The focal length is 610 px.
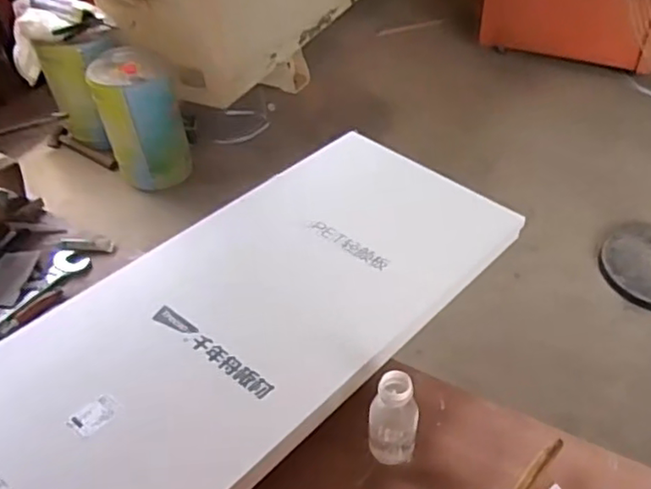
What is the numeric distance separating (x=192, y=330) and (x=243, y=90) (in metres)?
2.130

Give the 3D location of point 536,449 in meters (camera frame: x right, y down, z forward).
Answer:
(0.281, 0.273, 0.752)

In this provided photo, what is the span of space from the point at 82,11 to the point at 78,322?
6.151 feet

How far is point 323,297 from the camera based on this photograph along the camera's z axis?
2.889ft

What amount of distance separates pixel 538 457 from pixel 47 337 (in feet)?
2.210

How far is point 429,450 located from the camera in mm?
776

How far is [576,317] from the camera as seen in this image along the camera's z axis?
2006 millimetres

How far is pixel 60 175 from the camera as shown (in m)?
2.475

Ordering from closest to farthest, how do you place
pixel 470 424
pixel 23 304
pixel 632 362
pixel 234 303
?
pixel 470 424
pixel 234 303
pixel 23 304
pixel 632 362

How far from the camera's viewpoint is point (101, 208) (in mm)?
2149

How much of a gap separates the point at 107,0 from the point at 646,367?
7.401 feet

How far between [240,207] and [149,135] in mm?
1537

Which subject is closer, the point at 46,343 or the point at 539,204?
the point at 46,343

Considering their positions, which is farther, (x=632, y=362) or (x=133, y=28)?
(x=133, y=28)

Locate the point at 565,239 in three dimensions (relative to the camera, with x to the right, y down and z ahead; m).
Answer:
(0.869, -0.015, 2.135)

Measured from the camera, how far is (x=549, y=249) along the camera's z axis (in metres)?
2.106

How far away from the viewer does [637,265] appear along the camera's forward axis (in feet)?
6.854

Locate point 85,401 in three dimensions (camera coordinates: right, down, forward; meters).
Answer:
(-0.289, 0.195, 0.761)

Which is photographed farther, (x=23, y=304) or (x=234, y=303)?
(x=23, y=304)

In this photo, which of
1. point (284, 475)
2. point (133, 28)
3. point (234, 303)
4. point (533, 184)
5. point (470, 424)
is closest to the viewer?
point (284, 475)

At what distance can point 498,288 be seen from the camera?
6.572ft

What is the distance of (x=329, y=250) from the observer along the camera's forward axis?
3.134ft

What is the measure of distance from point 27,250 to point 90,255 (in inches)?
3.82
